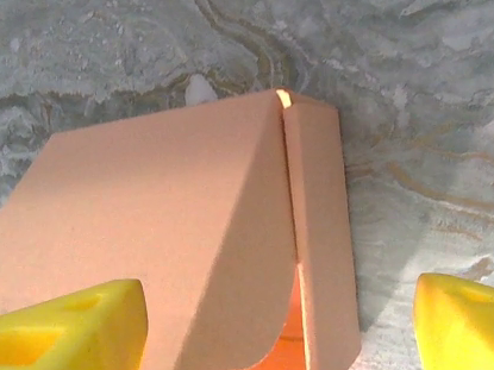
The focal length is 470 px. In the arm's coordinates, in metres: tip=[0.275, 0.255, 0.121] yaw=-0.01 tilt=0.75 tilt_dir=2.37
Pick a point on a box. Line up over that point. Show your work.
Box: pixel (167, 219)
Where the gripper would land: (430, 224)
Offset right in the picture ≈ -0.064 m
Offset up in the picture ≈ 0.007 m
Picture right, in the arm's axes = (cos(yaw), sin(yaw)) = (cos(-0.01), sin(-0.01)) = (1.000, -0.010)
Picture up, in the arm's axes = (-sin(yaw), cos(yaw)) = (0.010, 1.000)
Move = offset right · picture right + offset up · picture up = -0.064 · (1.000, -0.010) + 0.007 · (0.010, 1.000) = (-0.064, 0.008) m
Target = tip + move = (0.275, 0.255) + (-0.064, 0.008) = (0.211, 0.263) m
Distance to move = √((-0.064)² + 0.008²) = 0.064 m
Lined up already (within 0.02 m)? 0.064 ≥ 0.02, so no
